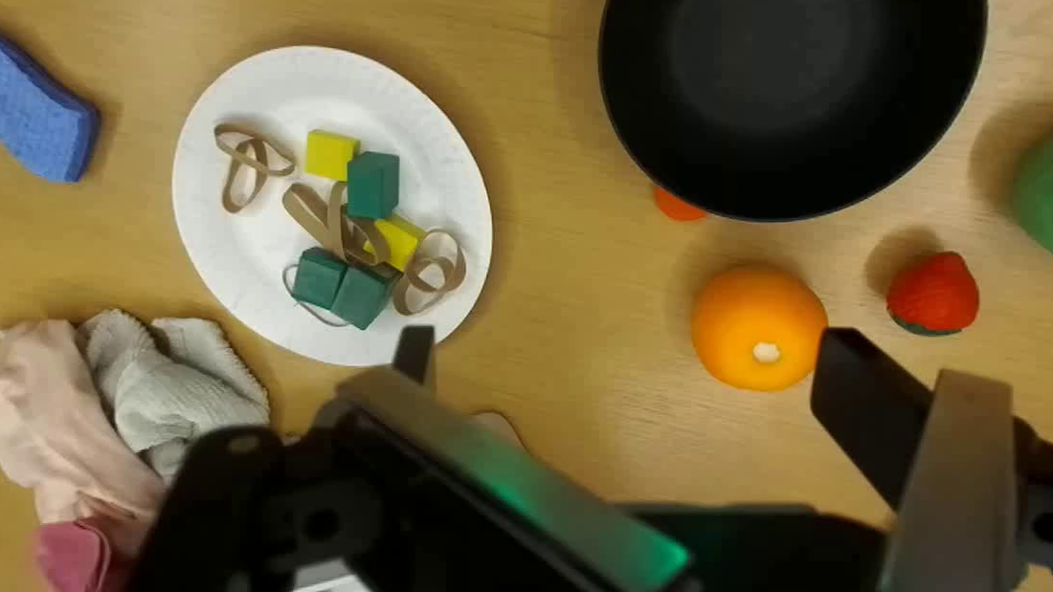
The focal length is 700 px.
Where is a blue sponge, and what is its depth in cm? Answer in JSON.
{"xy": [13, 98], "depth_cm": 50.0}
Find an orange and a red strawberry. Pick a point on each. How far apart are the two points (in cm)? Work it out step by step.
Orange: pixel (755, 330), depth ~ 39.7 cm
Red strawberry: pixel (932, 292), depth ~ 39.4 cm
Offset in the image plane ~ 10.0 cm
Depth offset = 39.7 - 39.4 = 0.3 cm
Distance = sqrt(offset in the image plane**2 + depth offset**2) = sqrt(10.0**2 + 0.3**2) = 10.0 cm
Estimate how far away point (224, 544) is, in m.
0.080
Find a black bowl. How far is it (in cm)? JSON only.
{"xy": [790, 56], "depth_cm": 39.3}
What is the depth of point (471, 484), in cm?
8.6
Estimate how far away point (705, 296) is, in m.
0.428
